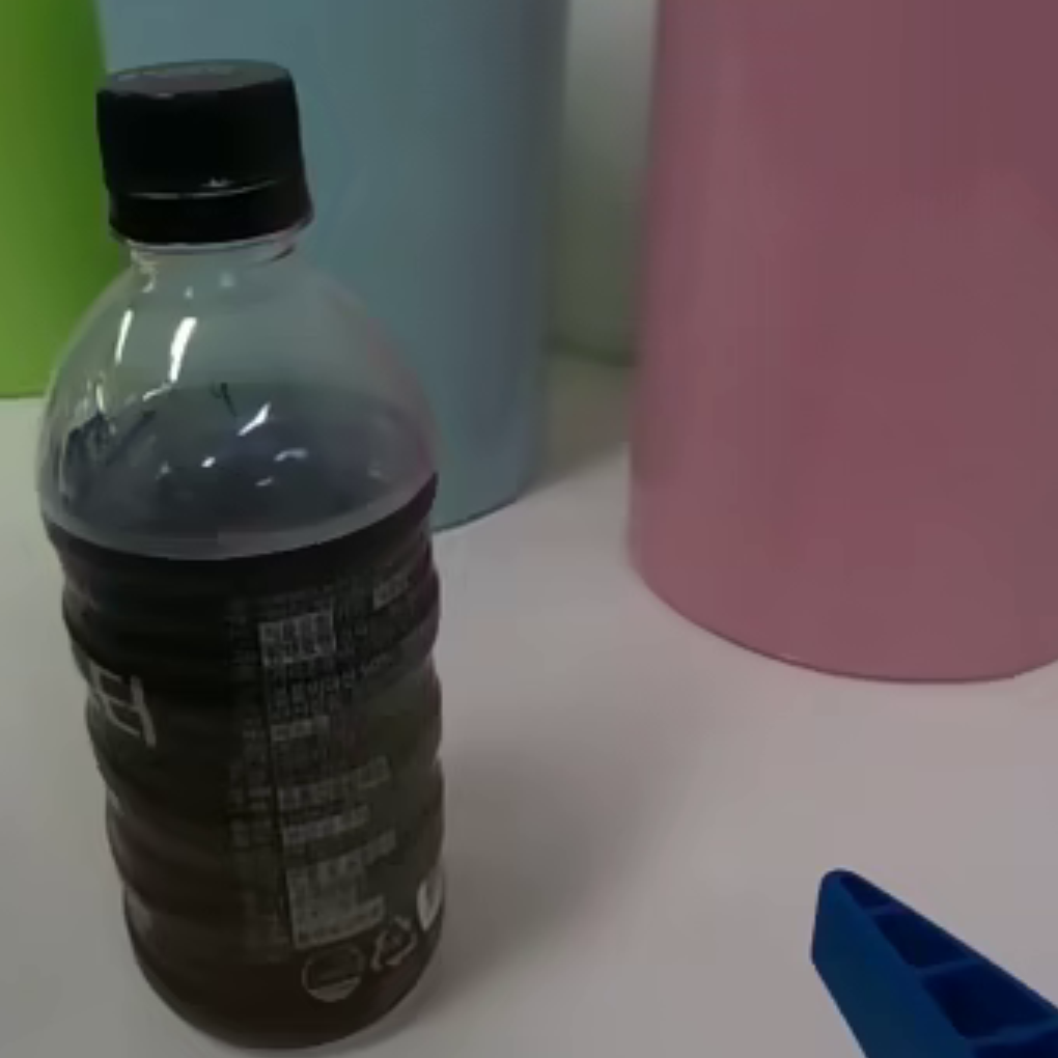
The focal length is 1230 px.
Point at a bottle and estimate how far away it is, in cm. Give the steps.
Position in the image: (256, 599)
Endpoints: (62, 560), (432, 552)
Span in pixels = √((432 - 62)² + (560 - 552)²) = 370 px
Real span ≈ 6.2 cm
Depth = focal length × real span / span in pixels = 1230 × 6.2 / 370 = 20.6 cm
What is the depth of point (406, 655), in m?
0.21
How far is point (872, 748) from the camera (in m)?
0.32
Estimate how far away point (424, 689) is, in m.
0.22
